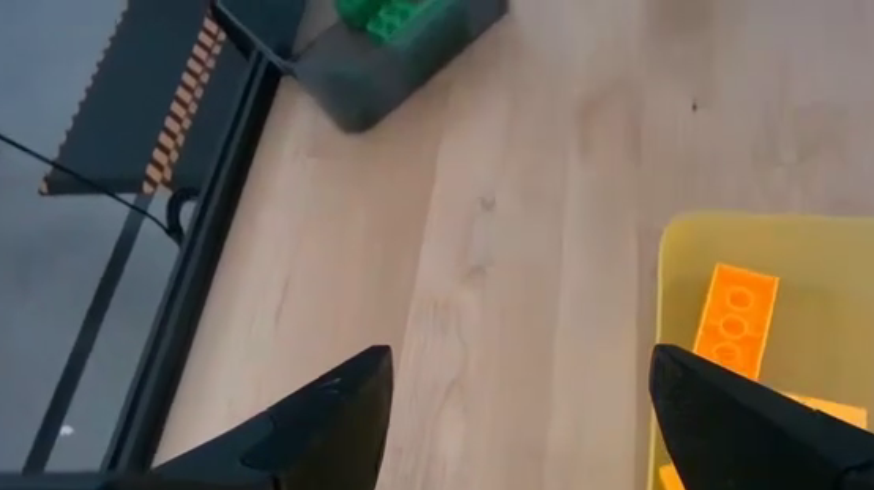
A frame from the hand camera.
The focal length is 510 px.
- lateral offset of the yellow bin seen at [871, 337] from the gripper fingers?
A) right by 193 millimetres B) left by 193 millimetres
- A)
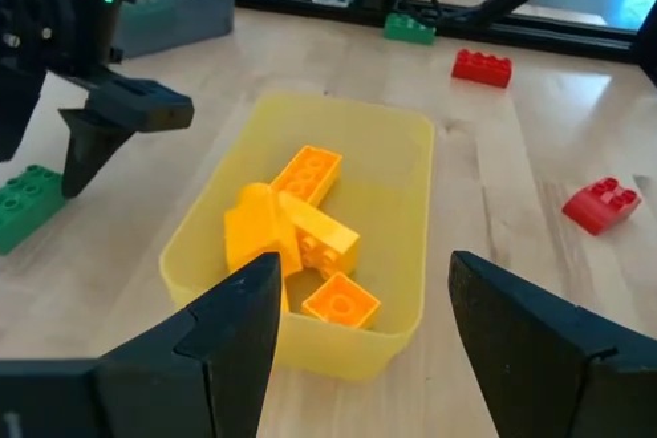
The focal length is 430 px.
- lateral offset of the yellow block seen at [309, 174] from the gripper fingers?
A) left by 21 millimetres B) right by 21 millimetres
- A)
